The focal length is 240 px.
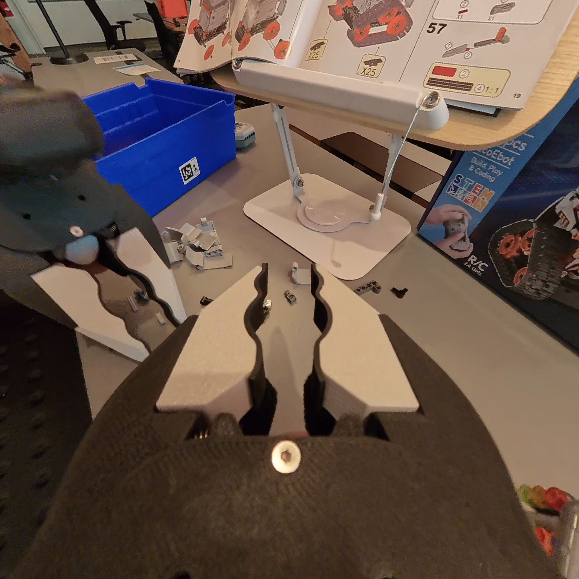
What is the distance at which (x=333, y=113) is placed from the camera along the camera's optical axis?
23.1 centimetres

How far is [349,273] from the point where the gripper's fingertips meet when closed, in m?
0.173

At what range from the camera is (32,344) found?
23.0 centimetres

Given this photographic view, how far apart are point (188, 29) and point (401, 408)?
43.8 centimetres

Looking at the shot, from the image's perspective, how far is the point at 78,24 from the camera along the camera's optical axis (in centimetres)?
446.6

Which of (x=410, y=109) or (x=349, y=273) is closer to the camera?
(x=410, y=109)

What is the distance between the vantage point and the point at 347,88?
7.89 inches

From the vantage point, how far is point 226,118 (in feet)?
1.382

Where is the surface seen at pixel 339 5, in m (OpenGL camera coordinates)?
(0.043, 0.245, -0.210)

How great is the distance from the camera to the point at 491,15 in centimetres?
17.2

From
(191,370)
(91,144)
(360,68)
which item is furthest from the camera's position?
(360,68)

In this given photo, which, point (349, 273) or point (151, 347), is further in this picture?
point (349, 273)

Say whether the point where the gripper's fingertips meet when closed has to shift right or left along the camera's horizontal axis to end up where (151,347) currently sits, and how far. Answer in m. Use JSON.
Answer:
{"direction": "left", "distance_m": 0.142}

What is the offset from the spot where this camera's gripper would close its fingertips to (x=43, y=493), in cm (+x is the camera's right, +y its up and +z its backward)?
(-16.8, -15.4, -1.3)

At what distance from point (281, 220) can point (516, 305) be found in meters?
0.314

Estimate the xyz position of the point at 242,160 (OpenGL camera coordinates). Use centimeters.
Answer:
(-9.4, 25.9, -48.9)

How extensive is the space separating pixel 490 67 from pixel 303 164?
1.113 feet

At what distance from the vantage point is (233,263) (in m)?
0.322

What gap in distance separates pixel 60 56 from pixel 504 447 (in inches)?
116.04

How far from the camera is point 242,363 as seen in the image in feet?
0.243

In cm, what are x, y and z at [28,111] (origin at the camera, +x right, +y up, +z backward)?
(-9.5, 6.4, -8.8)

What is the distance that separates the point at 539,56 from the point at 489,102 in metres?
0.035

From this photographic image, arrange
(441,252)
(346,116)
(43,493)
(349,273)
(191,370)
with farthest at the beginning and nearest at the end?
(441,252) > (349,273) > (346,116) > (43,493) > (191,370)

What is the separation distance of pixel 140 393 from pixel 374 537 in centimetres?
6.1

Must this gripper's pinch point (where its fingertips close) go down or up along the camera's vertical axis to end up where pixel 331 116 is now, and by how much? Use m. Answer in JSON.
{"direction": "up", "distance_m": 0.154}

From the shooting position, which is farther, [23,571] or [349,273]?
[349,273]

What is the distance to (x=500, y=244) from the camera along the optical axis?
0.267m
